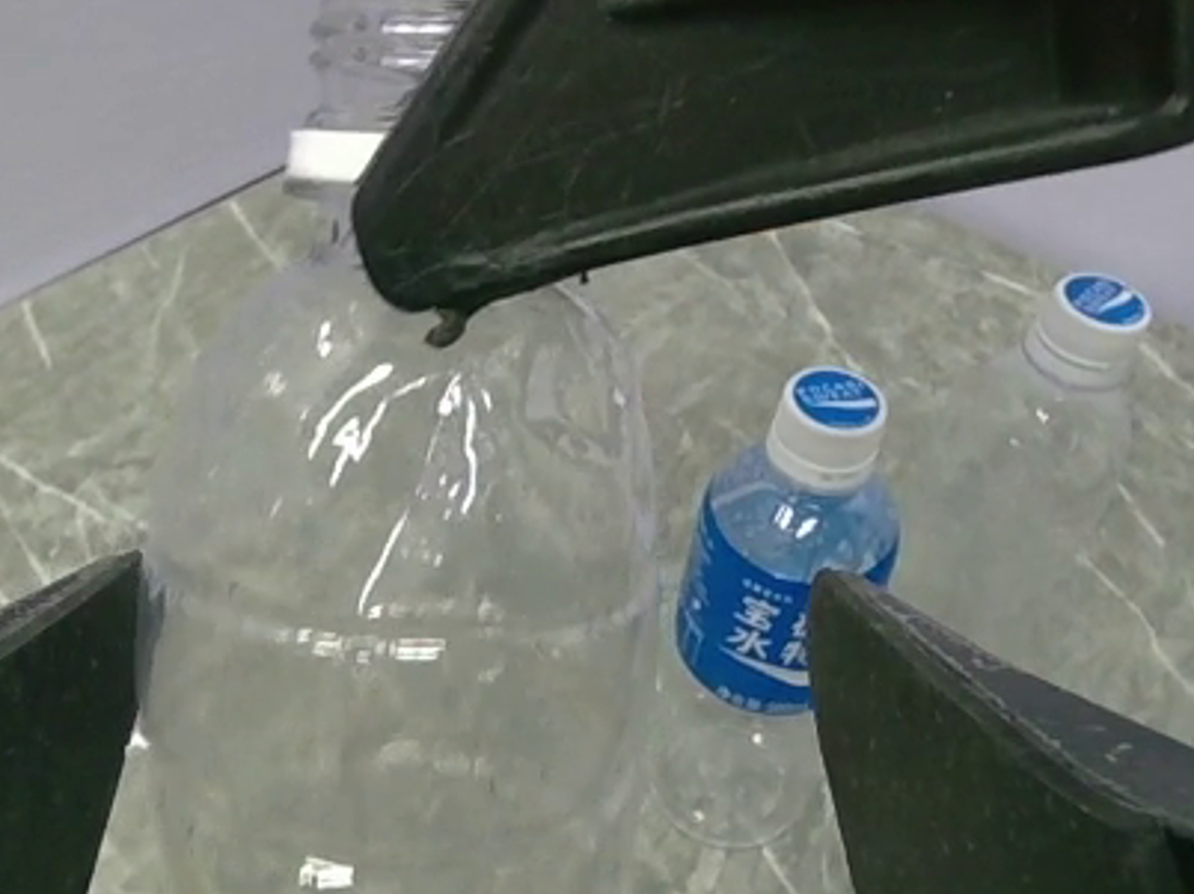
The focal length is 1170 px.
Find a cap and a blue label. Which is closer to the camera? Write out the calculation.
Cap: at (833, 417), depth ~ 32.4 cm
Blue label: at (1109, 301), depth ~ 35.8 cm
Depths: 32.4 < 35.8
Closer to the camera: cap
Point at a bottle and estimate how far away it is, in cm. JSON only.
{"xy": [800, 506], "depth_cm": 33.7}
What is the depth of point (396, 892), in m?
0.136
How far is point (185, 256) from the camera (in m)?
0.712
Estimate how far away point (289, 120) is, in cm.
77.8
